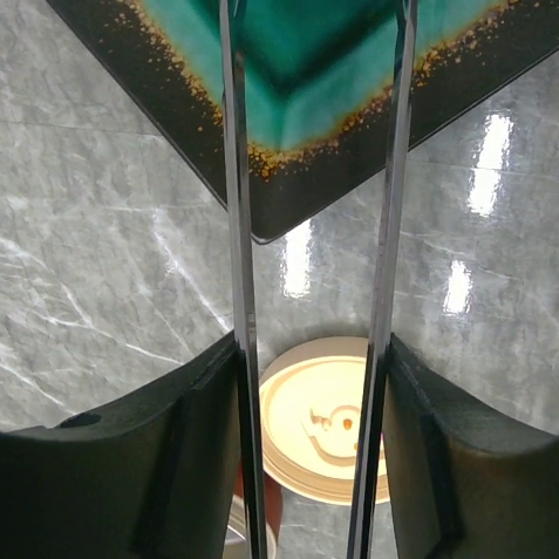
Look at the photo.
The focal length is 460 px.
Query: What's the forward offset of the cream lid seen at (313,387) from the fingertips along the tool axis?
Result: about 3.9 centimetres
